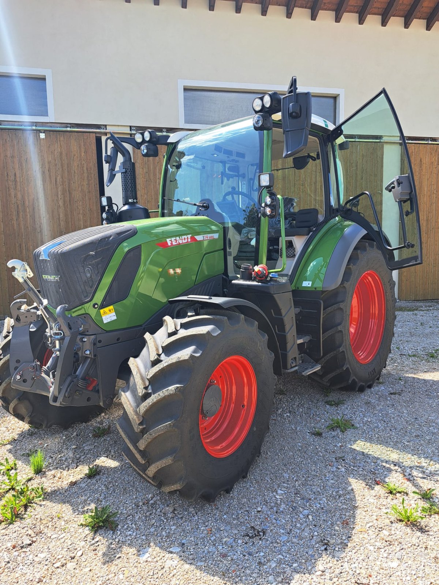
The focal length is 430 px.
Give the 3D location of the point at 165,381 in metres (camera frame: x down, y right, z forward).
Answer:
(0.44, -0.27, 2.15)

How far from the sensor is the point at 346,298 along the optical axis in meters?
3.51

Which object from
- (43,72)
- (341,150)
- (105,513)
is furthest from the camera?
(43,72)

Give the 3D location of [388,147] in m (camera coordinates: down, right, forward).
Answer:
(-1.31, 1.52, 3.91)

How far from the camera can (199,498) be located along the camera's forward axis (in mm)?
2408

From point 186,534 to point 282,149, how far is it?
9.54 ft

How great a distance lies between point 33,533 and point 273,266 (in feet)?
7.71

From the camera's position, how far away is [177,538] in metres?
2.12

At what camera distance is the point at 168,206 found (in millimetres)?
3684

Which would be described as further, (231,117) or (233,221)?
(231,117)

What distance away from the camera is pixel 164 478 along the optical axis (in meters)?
2.15

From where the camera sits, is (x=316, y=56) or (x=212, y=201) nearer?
(x=212, y=201)

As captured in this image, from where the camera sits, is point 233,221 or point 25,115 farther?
point 25,115

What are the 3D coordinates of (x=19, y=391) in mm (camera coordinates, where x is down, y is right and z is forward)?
(679, -1372, 2979)

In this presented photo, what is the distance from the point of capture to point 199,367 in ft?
7.22

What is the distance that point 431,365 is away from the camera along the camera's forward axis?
4.79 metres

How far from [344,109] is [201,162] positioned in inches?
230

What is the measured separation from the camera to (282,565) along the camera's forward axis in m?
1.94

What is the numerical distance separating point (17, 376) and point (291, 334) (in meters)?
1.77

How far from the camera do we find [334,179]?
3.96 meters

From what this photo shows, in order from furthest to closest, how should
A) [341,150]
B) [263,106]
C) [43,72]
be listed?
[43,72] > [341,150] > [263,106]

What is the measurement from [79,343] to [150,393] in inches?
22.7

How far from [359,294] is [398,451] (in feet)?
5.09
